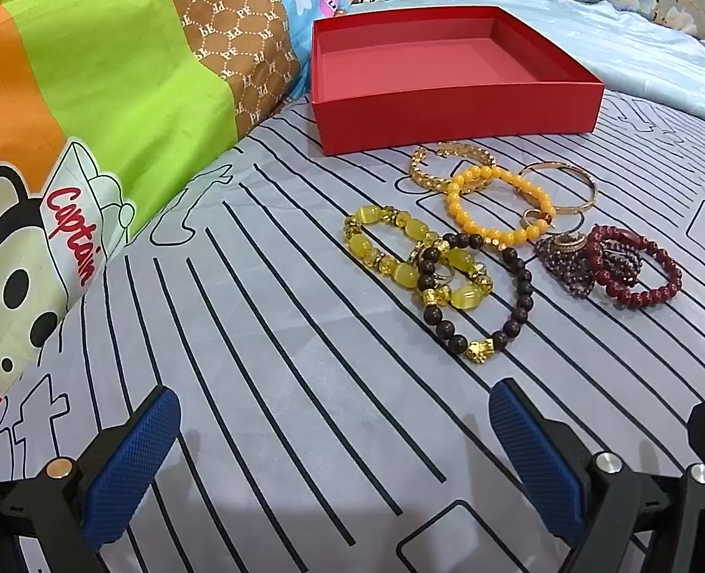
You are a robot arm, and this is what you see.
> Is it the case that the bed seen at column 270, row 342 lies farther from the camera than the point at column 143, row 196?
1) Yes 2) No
2
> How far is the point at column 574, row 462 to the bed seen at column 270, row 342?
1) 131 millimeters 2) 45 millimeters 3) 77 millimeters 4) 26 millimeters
1
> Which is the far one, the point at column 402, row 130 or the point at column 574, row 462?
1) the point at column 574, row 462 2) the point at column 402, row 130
2
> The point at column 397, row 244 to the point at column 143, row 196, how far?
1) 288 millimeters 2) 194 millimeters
2
